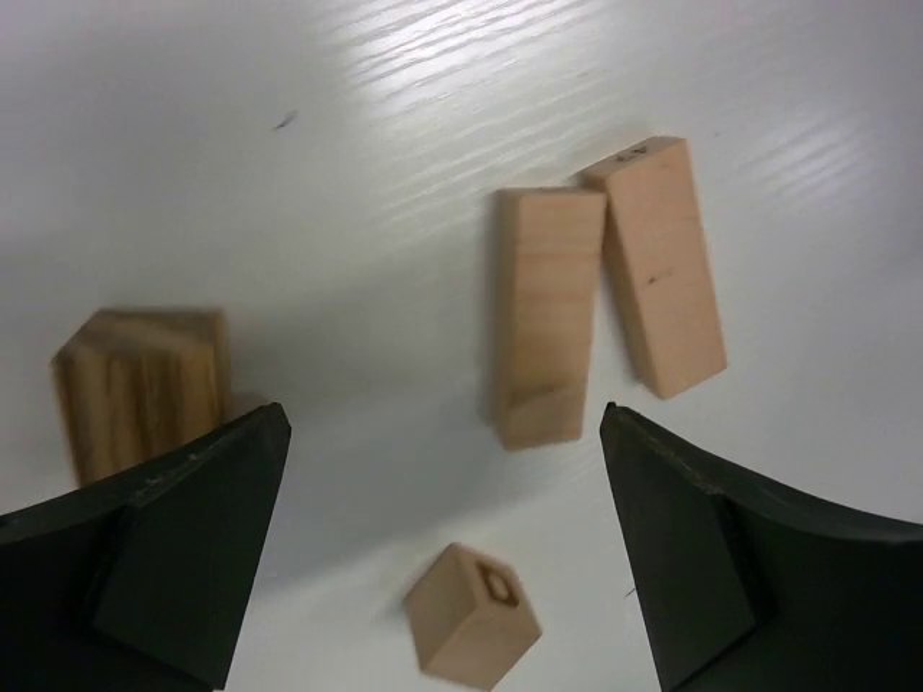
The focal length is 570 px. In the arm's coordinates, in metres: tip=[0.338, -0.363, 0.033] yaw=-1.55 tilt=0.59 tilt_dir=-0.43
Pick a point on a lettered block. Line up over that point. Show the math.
Lettered block: pixel (655, 251)
Going straight down, the gripper lands at: (424, 386)
Offset right in the image ≈ 0.064 m
Offset up in the image ≈ 0.040 m
Image right, in the arm's axes = (cos(yaw), sin(yaw)) = (cos(-1.55), sin(-1.55)) = (0.021, -1.000)
Image up, in the arm's axes = (-sin(yaw), cos(yaw)) = (1.000, 0.021)
Move = offset right · image right + offset up · image up = 0.064 · (0.021, -1.000) + 0.040 · (1.000, 0.021) = (0.041, -0.063) m
New position = tip + move = (0.338, -0.363) + (0.041, -0.063) = (0.379, -0.426) m
Distance to move = √(0.041² + (-0.063)²) = 0.075 m
Lined up before the move (within 0.02 m)? 0.075 ≥ 0.02, so no
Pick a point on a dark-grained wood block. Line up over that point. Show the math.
Dark-grained wood block: pixel (142, 375)
Going straight down, the gripper lands at: (424, 386)
Offset right in the image ≈ -0.066 m
Offset up in the image ≈ 0.023 m
Image right, in the arm's axes = (cos(yaw), sin(yaw)) = (cos(-1.55), sin(-1.55)) = (0.021, -1.000)
Image up, in the arm's axes = (-sin(yaw), cos(yaw)) = (1.000, 0.021)
Move = offset right · image right + offset up · image up = -0.066 · (0.021, -1.000) + 0.023 · (1.000, 0.021) = (0.022, 0.066) m
New position = tip + move = (0.338, -0.363) + (0.022, 0.066) = (0.360, -0.297) m
Distance to move = √(0.022² + 0.066²) = 0.070 m
Lined up before the move (within 0.02 m)? 0.070 ≥ 0.02, so no
